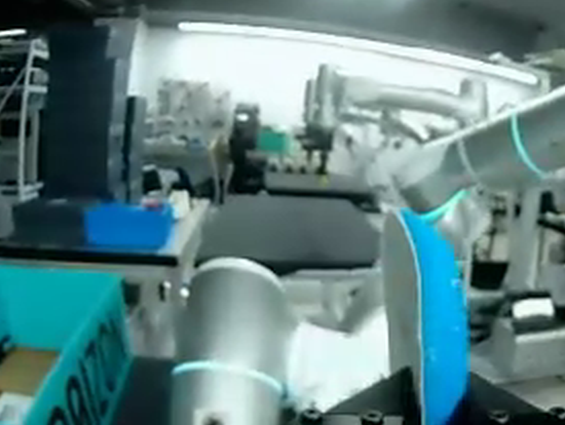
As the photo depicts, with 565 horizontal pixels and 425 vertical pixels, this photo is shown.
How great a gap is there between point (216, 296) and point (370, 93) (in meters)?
1.18

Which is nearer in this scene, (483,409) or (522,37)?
(483,409)

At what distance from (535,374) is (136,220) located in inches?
73.16

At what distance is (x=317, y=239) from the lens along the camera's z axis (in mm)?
1645

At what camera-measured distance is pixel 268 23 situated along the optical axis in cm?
449.5

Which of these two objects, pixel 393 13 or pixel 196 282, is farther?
pixel 393 13

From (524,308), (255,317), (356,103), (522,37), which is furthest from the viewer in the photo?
(522,37)

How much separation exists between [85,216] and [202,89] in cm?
340.4

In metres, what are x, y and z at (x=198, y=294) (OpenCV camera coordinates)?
(-0.080, 0.073, 0.391)

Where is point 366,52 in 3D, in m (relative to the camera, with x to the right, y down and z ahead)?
(0.870, -1.815, 4.634)

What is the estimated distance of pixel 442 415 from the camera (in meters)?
0.09

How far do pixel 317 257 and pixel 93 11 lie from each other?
4.61 m

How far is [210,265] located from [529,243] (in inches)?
77.43

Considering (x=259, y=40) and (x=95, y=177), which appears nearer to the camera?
(x=95, y=177)

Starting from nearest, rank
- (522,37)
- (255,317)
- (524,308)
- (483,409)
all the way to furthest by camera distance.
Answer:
(483,409), (255,317), (524,308), (522,37)

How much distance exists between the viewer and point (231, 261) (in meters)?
0.41

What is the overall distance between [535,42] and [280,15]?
3.05 metres

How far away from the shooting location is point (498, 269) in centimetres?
213.0

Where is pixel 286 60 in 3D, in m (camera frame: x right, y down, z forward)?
(-0.028, -1.667, 4.658)

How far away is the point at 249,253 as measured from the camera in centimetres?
140.3

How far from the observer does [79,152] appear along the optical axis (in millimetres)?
1785

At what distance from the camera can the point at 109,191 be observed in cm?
183.2

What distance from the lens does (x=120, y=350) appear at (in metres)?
0.66
